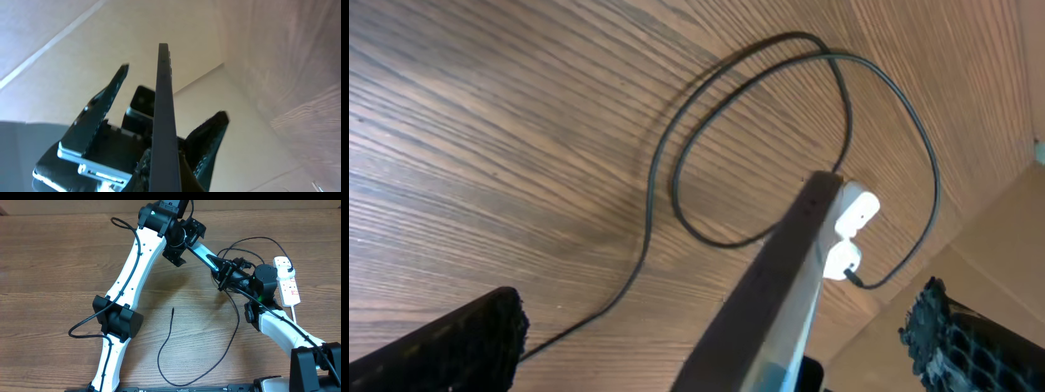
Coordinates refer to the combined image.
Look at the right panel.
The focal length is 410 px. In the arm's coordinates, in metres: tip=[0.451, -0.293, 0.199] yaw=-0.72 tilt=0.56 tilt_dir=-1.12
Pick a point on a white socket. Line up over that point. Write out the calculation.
White socket: at (855, 209)
Where the gripper would land: (549, 36)
Offset right in the picture ≈ 0.272 m
Offset up in the picture ≈ -0.236 m
Picture right, in the arm's axes = (cos(yaw), sin(yaw)) = (cos(-0.72), sin(-0.72)) = (0.752, -0.659)
Picture up, in the arm's axes = (-sin(yaw), cos(yaw)) = (0.659, 0.752)
Move = offset right * picture right + offset up * picture up = 0.272 * (0.752, -0.659) + (-0.236) * (0.659, 0.752) = (0.049, -0.357) m
New position = tip + move = (0.451, -0.293) + (0.049, -0.357) = (0.500, -0.650) m
Length of the move = sqrt(0.049^2 + (-0.357)^2) = 0.360 m
Lined up before the move (within 0.02 m)? 0.360 >= 0.02, so no
